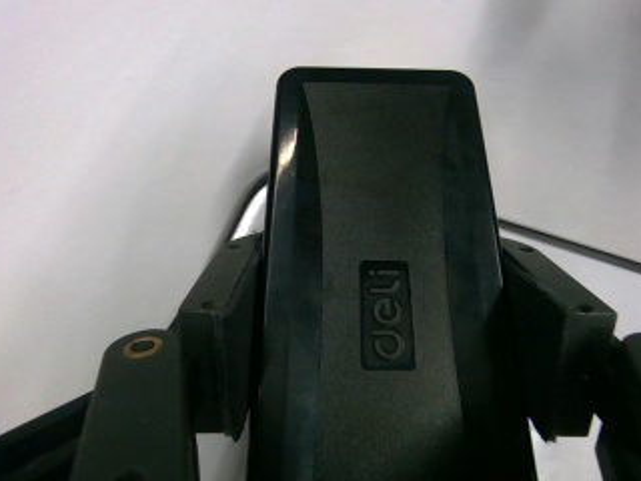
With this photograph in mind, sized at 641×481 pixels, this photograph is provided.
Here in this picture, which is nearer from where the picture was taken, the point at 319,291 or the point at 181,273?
the point at 319,291

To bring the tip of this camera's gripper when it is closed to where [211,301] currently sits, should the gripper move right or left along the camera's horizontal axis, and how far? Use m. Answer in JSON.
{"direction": "left", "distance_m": 0.032}

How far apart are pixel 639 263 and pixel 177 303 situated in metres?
0.13

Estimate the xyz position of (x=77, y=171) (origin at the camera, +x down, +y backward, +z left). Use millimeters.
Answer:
(-22, -140, 78)

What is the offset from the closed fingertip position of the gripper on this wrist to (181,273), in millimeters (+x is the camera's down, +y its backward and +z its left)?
(3, -13, 54)

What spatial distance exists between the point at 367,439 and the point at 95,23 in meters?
0.18

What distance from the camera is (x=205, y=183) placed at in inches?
5.41

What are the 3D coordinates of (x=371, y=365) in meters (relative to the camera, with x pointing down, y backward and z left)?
(0.021, -0.072, -0.009)

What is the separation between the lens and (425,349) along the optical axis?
0.07 m

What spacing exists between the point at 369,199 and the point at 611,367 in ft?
0.16

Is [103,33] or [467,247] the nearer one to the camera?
[467,247]

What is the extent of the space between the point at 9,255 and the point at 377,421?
11.9 cm

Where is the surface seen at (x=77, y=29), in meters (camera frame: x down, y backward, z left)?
(-0.081, -0.168, 0.093)

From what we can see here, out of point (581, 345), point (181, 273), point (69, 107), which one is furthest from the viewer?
point (69, 107)

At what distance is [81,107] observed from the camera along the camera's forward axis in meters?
0.15

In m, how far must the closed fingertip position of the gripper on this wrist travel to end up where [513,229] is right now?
0.05

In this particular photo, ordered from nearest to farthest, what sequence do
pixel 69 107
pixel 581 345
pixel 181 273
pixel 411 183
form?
pixel 581 345 < pixel 411 183 < pixel 181 273 < pixel 69 107

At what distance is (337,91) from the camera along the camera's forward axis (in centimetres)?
9.6

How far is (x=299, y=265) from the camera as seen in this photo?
80 mm

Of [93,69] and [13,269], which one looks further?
[93,69]

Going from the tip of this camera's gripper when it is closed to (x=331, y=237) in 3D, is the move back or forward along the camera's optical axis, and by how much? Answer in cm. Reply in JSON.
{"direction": "back", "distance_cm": 3.0}

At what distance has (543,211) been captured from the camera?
13.2 centimetres

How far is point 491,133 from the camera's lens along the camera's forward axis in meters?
0.14

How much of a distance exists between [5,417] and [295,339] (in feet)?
0.28

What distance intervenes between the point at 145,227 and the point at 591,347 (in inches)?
4.61

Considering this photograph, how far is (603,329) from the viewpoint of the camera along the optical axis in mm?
62

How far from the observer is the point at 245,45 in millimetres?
163
